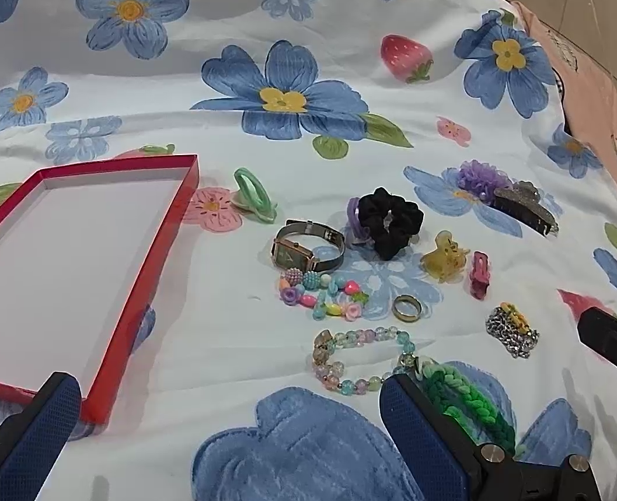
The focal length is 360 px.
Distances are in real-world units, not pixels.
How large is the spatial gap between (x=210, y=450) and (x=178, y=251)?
178 millimetres

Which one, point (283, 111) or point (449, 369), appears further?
point (283, 111)

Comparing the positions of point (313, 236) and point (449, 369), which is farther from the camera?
point (313, 236)

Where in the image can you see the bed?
(189,474)

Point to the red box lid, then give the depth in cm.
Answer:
[43, 287], 23.1 cm

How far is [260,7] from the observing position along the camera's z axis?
0.524 m

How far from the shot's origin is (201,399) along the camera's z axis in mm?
176

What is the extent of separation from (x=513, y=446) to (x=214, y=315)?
0.213 metres

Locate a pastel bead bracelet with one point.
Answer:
(361, 360)

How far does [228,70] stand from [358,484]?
23.22 inches

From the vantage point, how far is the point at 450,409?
7.10 inches

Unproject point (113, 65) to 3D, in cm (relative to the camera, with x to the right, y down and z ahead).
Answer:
(-29.3, -30.7, 46.1)

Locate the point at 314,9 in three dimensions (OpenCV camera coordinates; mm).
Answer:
(35, -437, 551)

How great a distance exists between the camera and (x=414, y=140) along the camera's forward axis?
0.547 meters

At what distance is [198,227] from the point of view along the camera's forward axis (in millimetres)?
307

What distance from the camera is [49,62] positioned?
0.415 metres

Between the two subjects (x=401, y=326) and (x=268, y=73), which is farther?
(x=268, y=73)

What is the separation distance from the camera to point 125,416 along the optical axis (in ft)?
0.526

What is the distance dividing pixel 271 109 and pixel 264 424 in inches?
18.49

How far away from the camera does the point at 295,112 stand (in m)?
0.515
